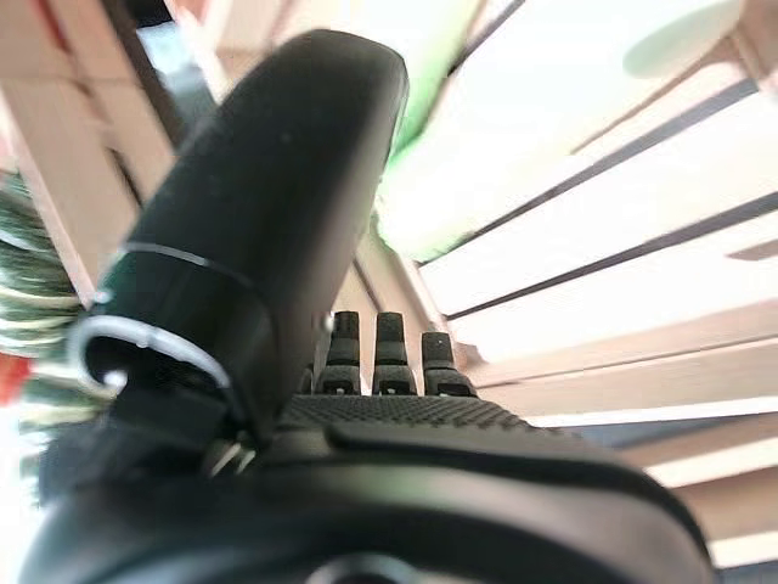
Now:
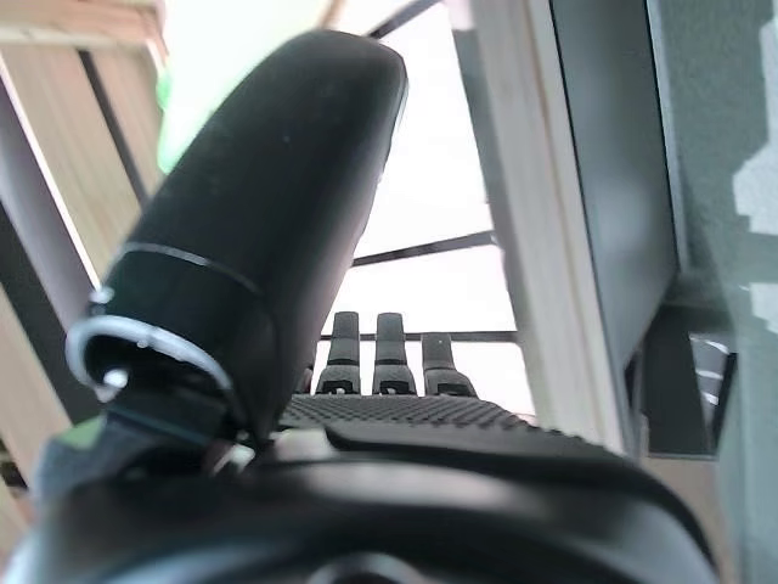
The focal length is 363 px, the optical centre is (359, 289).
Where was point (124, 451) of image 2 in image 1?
on the gripper
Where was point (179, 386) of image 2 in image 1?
on the gripper
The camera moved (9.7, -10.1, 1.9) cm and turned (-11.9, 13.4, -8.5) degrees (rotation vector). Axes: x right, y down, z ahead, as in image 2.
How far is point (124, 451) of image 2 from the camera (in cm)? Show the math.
Match in image 1: it moves with the camera, so can't triangulate
Depth by eye ≈ 4.6 cm
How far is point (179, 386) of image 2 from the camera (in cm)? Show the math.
Match in image 1: it moves with the camera, so can't triangulate
Depth by eye ≈ 4.9 cm
